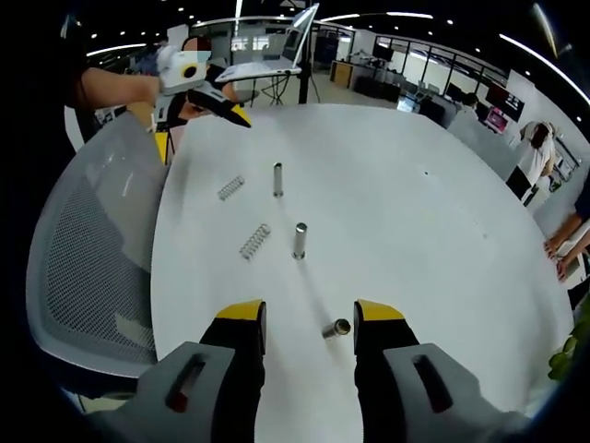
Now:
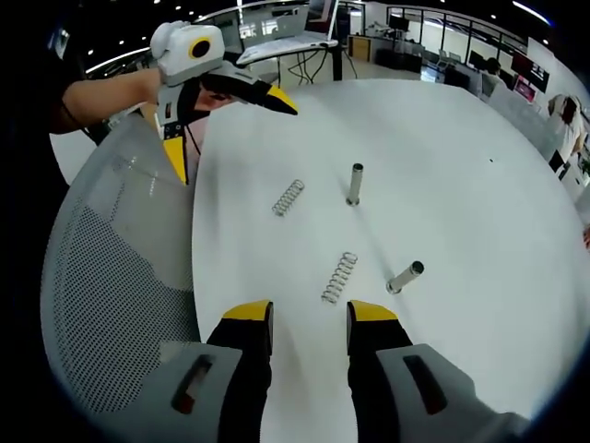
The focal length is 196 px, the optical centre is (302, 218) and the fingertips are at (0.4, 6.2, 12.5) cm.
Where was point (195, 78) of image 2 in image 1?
[183, 92]
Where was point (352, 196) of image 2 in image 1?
[278, 189]
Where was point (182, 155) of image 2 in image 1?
[165, 145]
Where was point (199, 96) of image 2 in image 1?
[184, 106]
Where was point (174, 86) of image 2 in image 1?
[168, 95]
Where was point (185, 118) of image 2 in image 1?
[171, 121]
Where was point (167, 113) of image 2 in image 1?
[160, 114]
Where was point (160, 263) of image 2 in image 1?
[129, 238]
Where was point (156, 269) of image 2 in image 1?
[125, 242]
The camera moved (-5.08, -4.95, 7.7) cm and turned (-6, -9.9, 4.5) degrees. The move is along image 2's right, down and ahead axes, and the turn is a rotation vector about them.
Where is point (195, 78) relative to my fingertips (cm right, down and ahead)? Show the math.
Same point in image 1: (183, 92)
Lens distortion: too large to triangulate
Depth ~ 15.5 cm
Right of the camera ~ -12.2 cm
Down from the camera ~ -15.9 cm
From the fingertips = (right, down, depth) - fingertips = (-12.2, -15.9, 15.5) - (0.4, 6.2, 12.5) = (-12.6, -22.1, 3.0) cm
Between the fingers? no
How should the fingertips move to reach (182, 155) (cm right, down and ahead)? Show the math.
Same point in image 1: (165, 145)
Lens distortion: too large to triangulate
Depth ~ 16.0 cm
Right of the camera ~ -12.0 cm
Down from the camera ~ -6.3 cm
From the fingertips = (right, down, depth) - fingertips = (-12.0, -6.3, 16.0) - (0.4, 6.2, 12.5) = (-12.4, -12.5, 3.5) cm
Between the fingers? no
